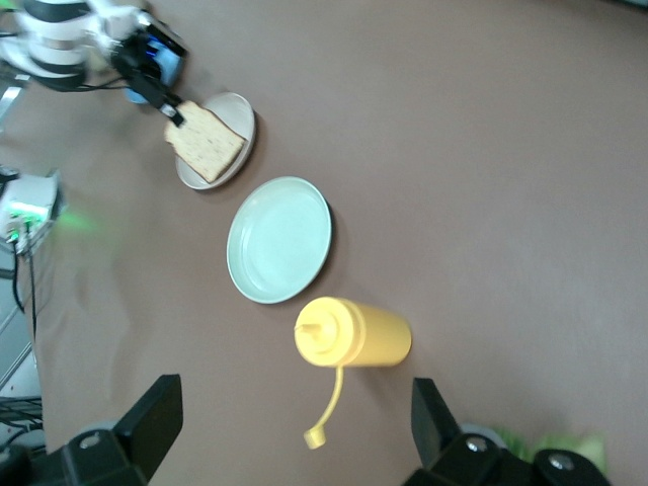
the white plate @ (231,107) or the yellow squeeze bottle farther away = white plate
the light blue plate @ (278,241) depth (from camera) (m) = 0.617
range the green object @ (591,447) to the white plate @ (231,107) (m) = 0.747
